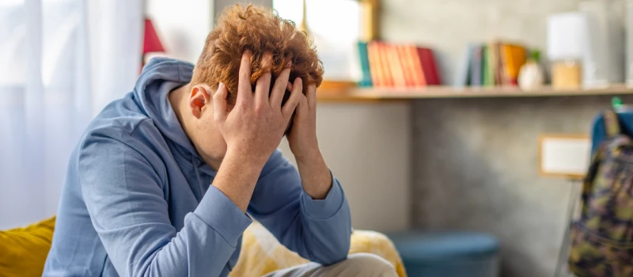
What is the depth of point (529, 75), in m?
2.959
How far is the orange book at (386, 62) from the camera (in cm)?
328.1
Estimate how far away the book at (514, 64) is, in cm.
302.5
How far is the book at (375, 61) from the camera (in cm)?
328.5
